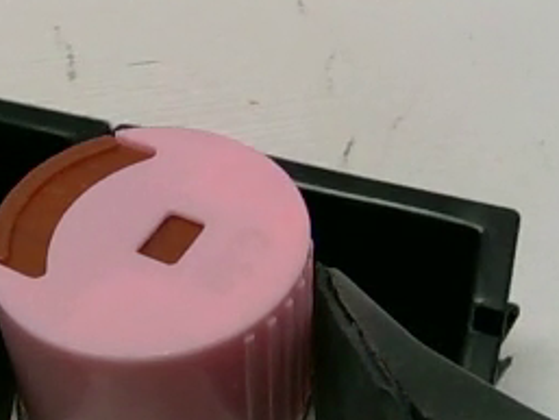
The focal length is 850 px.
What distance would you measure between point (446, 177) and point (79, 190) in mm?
237

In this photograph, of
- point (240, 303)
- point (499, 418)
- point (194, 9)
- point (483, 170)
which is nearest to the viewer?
point (499, 418)

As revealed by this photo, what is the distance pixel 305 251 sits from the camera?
0.115 meters

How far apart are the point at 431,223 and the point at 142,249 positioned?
13.8 cm

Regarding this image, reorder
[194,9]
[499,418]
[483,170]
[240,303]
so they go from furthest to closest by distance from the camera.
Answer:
[194,9], [483,170], [240,303], [499,418]

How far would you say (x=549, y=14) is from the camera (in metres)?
0.380

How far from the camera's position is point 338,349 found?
0.122 meters

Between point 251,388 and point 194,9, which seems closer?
point 251,388

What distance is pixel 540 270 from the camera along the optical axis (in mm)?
318

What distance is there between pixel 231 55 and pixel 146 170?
25.3 cm

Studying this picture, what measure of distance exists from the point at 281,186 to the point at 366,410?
35 millimetres

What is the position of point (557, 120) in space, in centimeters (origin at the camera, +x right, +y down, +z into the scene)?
(11.1, -3.6, 35.1)

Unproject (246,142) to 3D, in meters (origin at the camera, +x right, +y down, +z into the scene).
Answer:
(-0.014, -0.028, 0.347)

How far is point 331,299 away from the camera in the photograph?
130mm

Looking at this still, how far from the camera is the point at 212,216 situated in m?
0.118

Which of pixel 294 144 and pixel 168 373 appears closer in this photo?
pixel 168 373

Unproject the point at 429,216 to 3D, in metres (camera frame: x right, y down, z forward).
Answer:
(0.040, 0.002, 0.237)

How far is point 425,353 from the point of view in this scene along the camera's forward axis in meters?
0.105

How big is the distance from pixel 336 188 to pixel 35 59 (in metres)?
0.187

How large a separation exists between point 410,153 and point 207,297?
24.5 centimetres

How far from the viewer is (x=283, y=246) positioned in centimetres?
11.5

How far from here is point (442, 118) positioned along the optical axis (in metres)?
0.352
